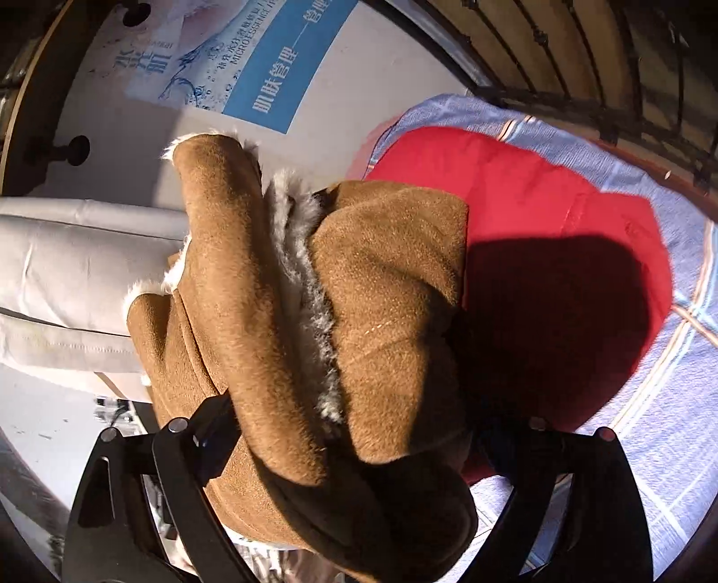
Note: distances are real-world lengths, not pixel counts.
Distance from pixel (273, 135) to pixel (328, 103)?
roughly 16.4 cm
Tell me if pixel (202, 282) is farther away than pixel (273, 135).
no
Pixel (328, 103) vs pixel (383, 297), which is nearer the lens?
pixel (383, 297)
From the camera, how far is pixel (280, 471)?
roughly 6.8 cm
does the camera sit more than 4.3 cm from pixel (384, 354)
yes
